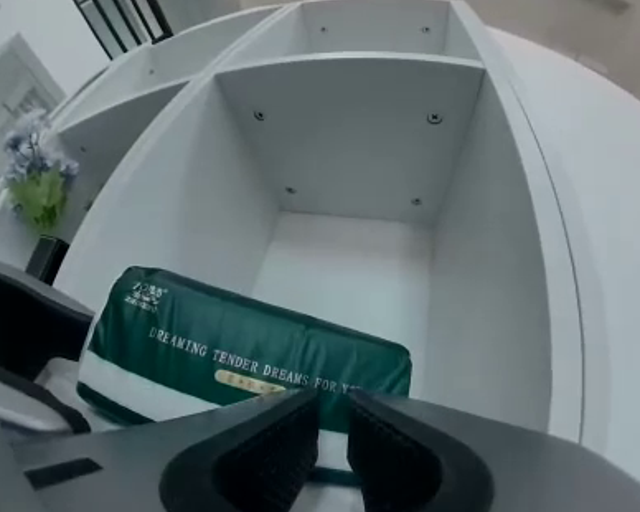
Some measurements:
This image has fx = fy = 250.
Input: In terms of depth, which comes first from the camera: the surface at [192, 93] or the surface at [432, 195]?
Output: The surface at [192, 93]
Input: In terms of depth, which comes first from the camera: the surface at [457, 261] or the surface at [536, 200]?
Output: The surface at [536, 200]
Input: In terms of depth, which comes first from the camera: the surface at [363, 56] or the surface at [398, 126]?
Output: The surface at [363, 56]
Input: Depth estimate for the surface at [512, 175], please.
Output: 0.115 m
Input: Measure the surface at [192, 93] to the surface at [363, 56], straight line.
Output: 0.168 m
